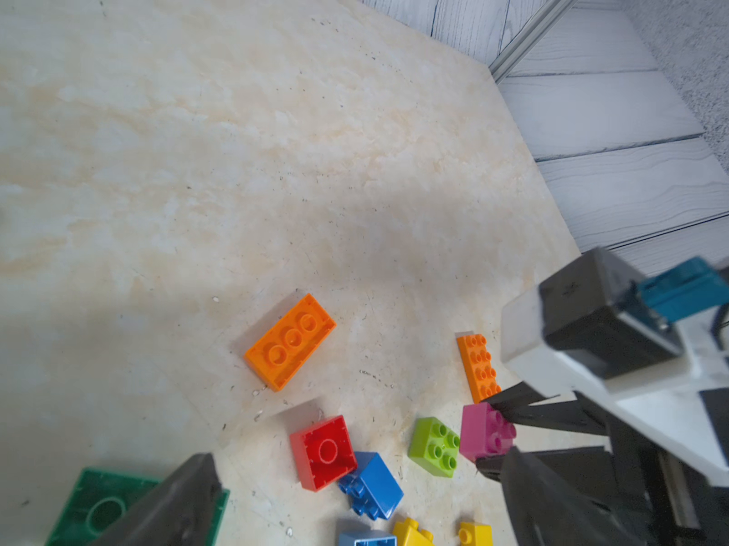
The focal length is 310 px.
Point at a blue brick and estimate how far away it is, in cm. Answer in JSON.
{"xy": [371, 486], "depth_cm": 18.5}
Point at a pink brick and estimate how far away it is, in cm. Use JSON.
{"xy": [486, 431], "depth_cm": 18.5}
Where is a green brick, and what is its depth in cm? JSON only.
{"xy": [434, 446], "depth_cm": 23.3}
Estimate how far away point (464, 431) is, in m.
0.197
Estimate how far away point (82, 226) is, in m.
0.177
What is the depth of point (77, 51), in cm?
21.0
